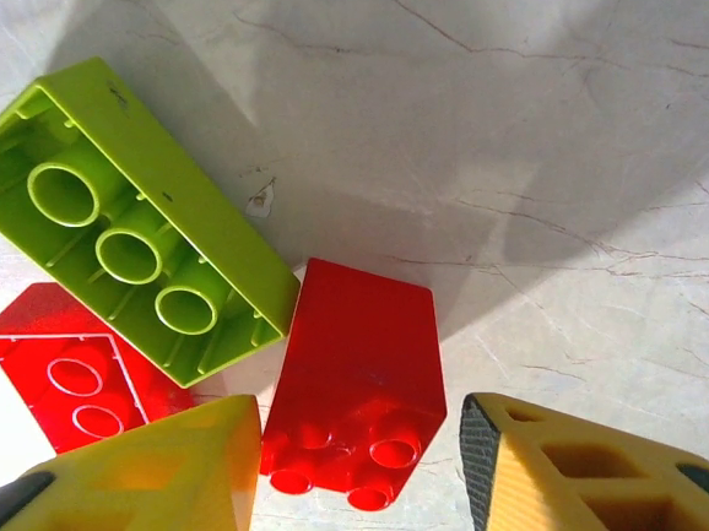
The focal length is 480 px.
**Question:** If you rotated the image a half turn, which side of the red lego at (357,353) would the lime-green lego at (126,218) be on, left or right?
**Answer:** Right

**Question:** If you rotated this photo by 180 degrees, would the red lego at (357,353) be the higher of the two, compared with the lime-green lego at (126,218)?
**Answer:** Yes

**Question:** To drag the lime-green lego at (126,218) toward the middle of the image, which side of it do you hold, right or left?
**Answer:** Right

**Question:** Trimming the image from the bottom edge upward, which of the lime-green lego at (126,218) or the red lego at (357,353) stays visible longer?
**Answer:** The lime-green lego

